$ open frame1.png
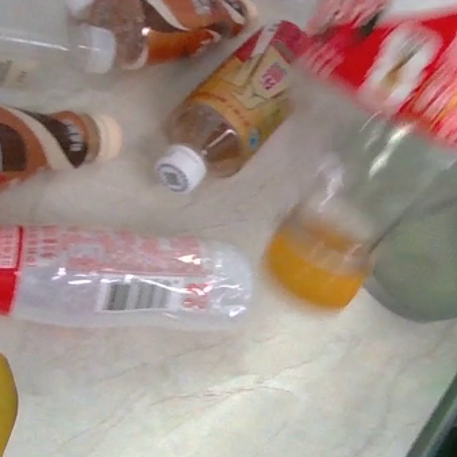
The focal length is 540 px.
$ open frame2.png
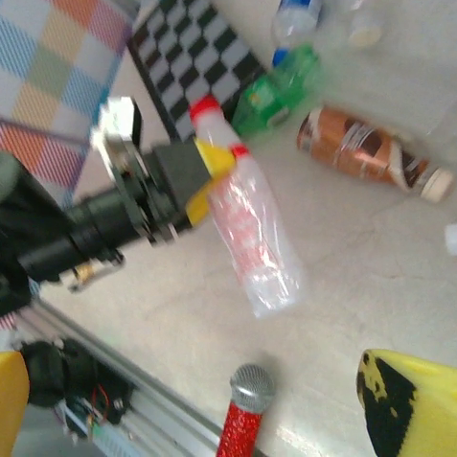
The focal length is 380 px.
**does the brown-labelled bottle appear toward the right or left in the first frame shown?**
Left

